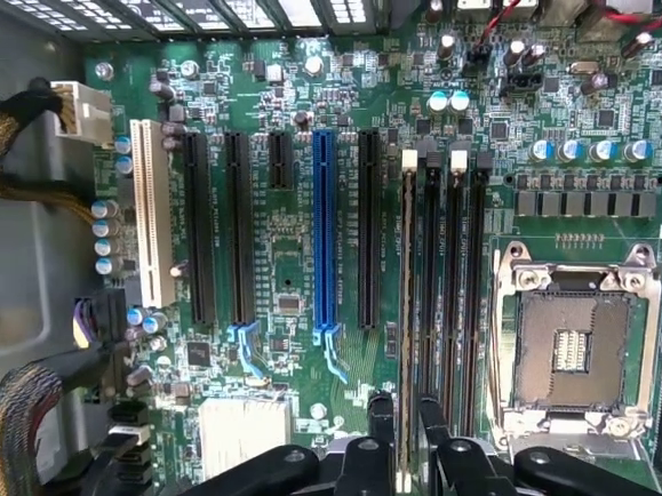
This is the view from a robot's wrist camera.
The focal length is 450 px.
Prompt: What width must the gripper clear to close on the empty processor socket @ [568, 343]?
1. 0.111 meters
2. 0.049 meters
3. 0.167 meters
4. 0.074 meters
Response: 2

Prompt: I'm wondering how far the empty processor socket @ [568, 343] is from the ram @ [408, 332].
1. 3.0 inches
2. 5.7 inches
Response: 1

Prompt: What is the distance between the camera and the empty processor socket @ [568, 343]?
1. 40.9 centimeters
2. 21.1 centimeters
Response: 2

